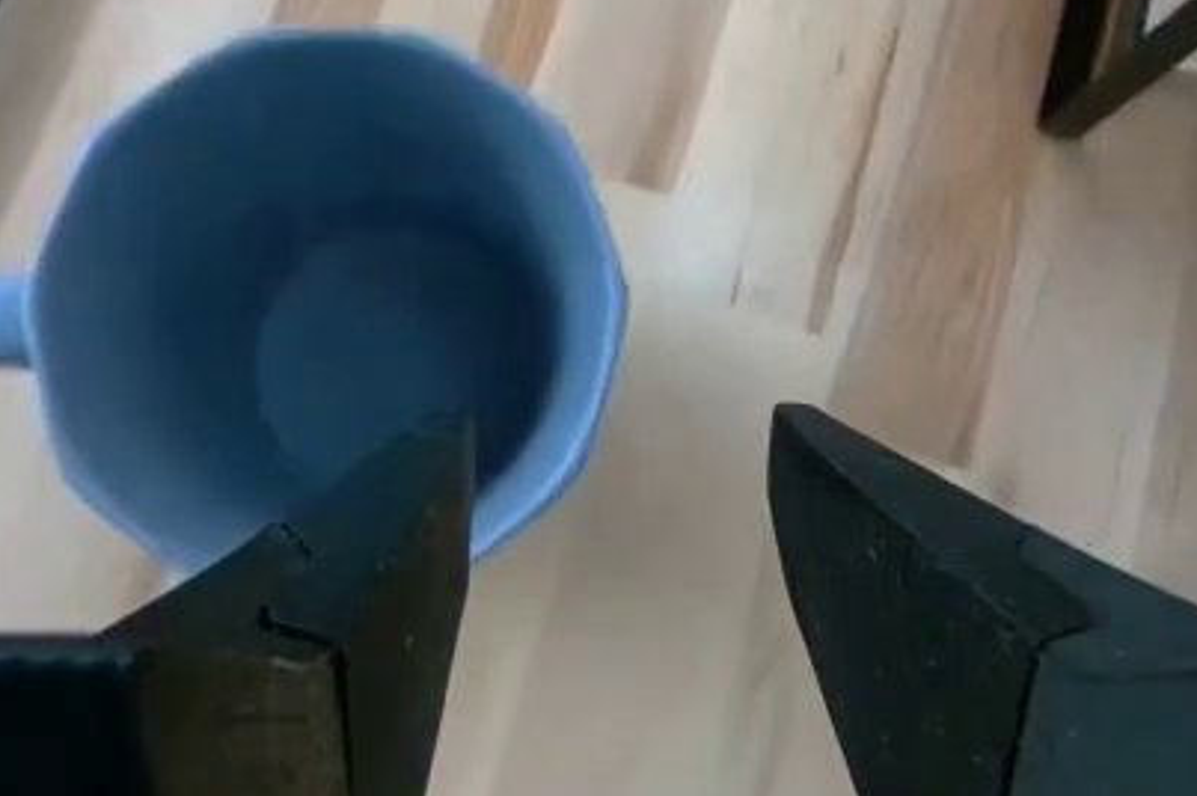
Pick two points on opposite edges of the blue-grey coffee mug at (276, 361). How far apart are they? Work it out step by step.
True size ≈ 8.6 cm
Endpoints: (106, 518), (548, 113)
Size in pixels = √((548 - 106)² + (518 - 113)²) = 599 px
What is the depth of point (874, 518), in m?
0.079
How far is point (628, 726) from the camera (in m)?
0.222
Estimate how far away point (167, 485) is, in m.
0.142
